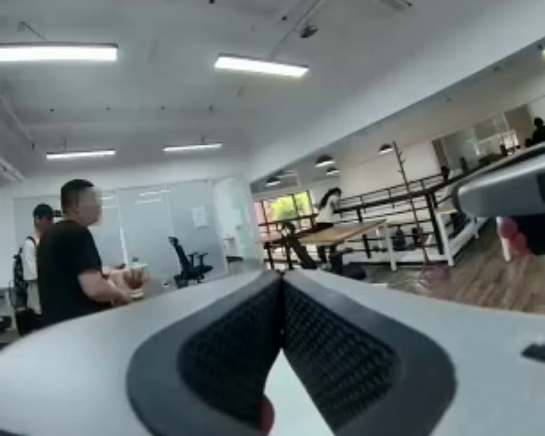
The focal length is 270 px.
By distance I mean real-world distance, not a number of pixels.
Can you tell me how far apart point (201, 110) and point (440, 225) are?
482.8 cm

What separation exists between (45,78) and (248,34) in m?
2.971

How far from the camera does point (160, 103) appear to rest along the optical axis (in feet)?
14.777

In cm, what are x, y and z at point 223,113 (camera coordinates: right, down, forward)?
(-112.9, -228.3, 566.4)

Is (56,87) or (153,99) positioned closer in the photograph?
(56,87)

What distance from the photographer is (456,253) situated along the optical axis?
3.413 m

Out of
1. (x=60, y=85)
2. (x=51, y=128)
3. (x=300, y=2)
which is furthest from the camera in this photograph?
(x=51, y=128)

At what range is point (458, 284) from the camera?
260.6 cm

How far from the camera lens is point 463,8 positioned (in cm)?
214.2

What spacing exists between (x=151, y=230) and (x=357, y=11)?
557.2 centimetres

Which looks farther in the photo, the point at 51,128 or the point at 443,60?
the point at 51,128

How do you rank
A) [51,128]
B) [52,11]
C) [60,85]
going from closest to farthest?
[52,11] → [60,85] → [51,128]

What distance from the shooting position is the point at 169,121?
17.334 ft

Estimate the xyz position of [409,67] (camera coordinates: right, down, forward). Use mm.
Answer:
(1900, -1967, 3024)

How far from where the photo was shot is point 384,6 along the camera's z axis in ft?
8.868

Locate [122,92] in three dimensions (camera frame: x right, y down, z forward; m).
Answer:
(-2.514, -1.940, 3.801)

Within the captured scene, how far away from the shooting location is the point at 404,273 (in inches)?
137.59

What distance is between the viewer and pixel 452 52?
2.513 meters

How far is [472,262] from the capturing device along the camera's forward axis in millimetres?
2964

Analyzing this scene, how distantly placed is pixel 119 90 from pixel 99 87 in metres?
0.337

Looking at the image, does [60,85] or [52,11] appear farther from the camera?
[60,85]

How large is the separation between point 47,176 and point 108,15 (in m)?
3.846

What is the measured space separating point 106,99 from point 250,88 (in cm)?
262.5
